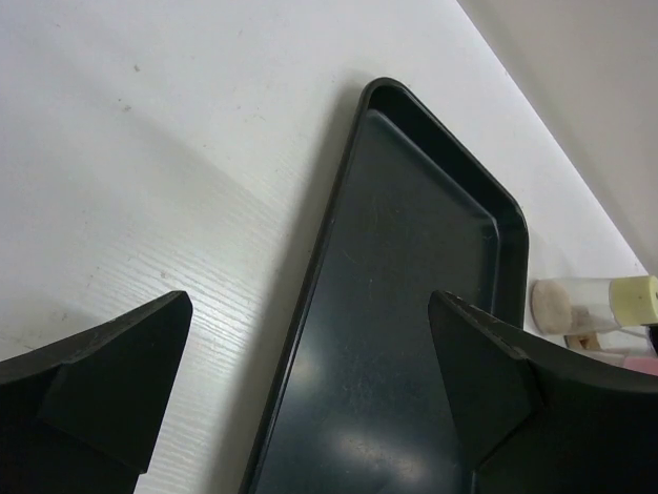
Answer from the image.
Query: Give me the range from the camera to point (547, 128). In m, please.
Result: 0.568
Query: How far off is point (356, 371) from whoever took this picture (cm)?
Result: 27.2
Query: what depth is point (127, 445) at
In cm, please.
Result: 10.4
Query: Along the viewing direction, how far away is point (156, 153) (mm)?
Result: 212
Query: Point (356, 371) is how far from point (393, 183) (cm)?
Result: 15.1
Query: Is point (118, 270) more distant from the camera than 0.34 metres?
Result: No.
